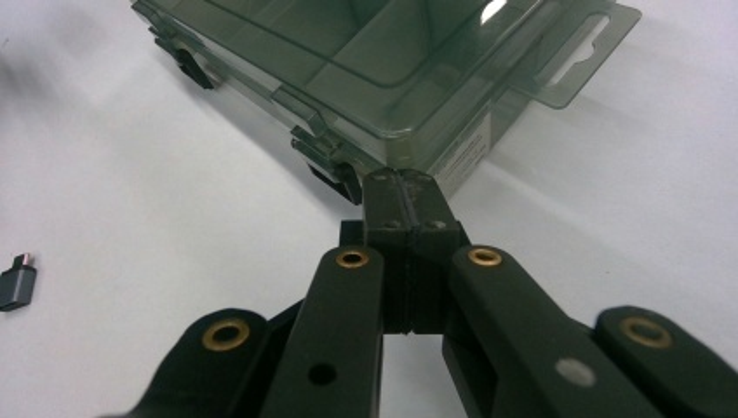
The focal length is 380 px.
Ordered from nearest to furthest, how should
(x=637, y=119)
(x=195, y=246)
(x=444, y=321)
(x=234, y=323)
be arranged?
(x=234, y=323) → (x=444, y=321) → (x=637, y=119) → (x=195, y=246)

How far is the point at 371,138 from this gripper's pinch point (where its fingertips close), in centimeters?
3.0

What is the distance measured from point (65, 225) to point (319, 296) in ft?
0.64

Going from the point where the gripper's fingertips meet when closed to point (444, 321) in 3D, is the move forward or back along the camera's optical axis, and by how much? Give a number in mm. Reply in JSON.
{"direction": "back", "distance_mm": 31}

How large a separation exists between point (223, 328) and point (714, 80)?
174 mm

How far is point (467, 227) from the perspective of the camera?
0.439 feet

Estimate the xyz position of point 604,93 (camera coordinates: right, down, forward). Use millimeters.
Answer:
(89, -44, 142)

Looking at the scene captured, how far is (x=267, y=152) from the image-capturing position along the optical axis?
0.17 m

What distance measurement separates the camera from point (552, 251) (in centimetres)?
12.2

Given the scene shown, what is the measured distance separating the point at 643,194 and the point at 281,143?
14.2cm

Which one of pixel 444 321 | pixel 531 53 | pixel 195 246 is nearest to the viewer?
pixel 444 321

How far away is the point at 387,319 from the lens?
8.3 cm

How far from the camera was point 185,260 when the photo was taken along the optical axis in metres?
0.16

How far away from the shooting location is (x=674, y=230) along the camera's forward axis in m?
0.12

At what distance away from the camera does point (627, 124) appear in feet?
0.44

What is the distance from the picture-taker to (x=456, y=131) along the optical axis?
0.349ft

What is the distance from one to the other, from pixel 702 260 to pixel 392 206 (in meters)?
0.10

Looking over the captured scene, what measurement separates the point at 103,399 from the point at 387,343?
4.49 inches

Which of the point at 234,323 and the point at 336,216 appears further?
the point at 336,216

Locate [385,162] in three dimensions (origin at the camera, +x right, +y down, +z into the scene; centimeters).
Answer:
(0.4, -1.2, 10.0)

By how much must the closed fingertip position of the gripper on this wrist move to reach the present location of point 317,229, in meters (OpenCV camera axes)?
(-0.029, 0.001, 0.037)

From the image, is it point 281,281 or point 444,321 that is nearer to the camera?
point 444,321

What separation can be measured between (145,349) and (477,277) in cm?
14.2

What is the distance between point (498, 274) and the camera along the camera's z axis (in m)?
0.07

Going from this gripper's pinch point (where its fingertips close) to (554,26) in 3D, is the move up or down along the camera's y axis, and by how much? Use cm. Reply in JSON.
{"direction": "up", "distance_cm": 6.2}

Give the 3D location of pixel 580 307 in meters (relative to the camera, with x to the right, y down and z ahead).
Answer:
(0.064, 0.030, 0.113)

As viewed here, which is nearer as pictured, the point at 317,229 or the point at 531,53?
the point at 531,53
